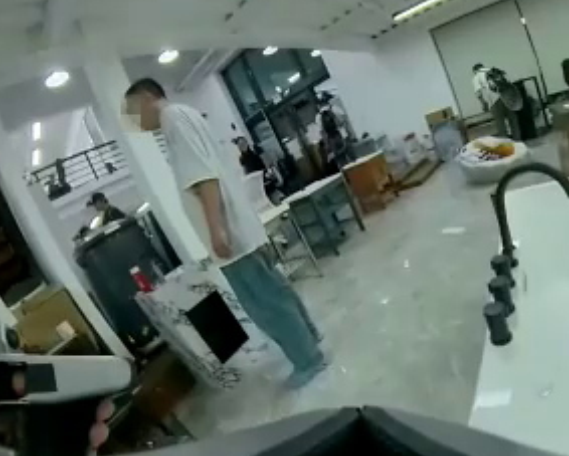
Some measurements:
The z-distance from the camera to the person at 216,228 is 1.38 m.
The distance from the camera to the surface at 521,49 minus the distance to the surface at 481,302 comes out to 2.46 m.
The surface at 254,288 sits 1.52 m from the camera.
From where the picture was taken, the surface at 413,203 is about 3.67 m away.
